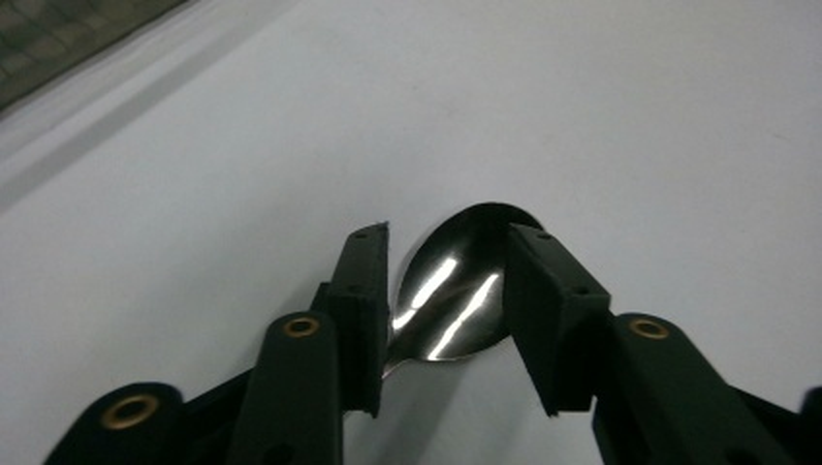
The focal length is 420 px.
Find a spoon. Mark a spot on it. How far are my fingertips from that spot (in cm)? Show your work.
Where the fingertips would meet: pixel (446, 260), depth ≈ 11.4 cm
Spoon: pixel (446, 322), depth ≈ 11.1 cm
Ahead = object depth - fingertip depth = 11.1 - 11.4 = -0.3 cm
Right of the fingertips ≈ 0.0 cm
Down from the fingertips ≈ 1.6 cm
Straight-line distance = sqrt(ahead^2 + right^2 + down^2) = sqrt((-0.3)^2 + 0.0^2 + 1.6^2) = 1.6 cm
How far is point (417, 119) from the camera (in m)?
0.160
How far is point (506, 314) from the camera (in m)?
0.098
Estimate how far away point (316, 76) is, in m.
0.165
